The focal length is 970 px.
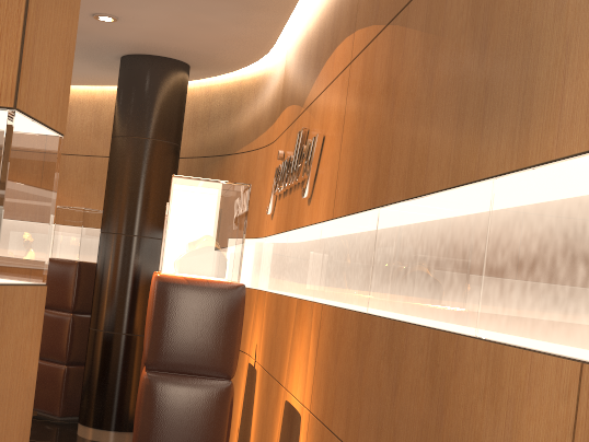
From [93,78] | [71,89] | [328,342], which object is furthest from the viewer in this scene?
[71,89]

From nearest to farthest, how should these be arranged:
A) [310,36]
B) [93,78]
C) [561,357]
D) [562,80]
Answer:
[561,357] < [562,80] < [310,36] < [93,78]

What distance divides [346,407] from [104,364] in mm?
4645

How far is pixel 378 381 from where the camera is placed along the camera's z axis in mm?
3369

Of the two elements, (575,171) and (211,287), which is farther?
(211,287)

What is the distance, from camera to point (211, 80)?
29.9 feet

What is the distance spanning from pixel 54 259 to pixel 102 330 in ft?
4.09

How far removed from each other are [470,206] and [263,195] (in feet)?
16.9

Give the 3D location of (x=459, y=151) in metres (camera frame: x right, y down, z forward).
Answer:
(0.46, -0.19, 2.80)

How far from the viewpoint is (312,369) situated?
4664 mm

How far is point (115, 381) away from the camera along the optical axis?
26.4 ft

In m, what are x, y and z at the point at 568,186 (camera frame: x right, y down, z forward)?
(0.55, -0.07, 2.05)

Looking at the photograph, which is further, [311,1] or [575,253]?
[311,1]

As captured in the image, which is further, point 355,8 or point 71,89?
point 71,89

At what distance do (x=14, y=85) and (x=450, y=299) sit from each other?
1.30 metres

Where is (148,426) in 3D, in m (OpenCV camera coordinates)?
(-0.72, 1.02, 4.74)

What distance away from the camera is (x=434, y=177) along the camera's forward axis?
3021 mm

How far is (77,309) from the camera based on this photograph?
8839 millimetres

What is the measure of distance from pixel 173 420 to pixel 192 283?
0.69 m

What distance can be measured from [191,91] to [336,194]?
4978 mm

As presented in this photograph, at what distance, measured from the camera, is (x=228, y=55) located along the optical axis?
7.97 metres

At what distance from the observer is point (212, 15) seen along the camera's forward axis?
268 inches

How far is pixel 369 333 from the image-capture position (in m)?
3.59
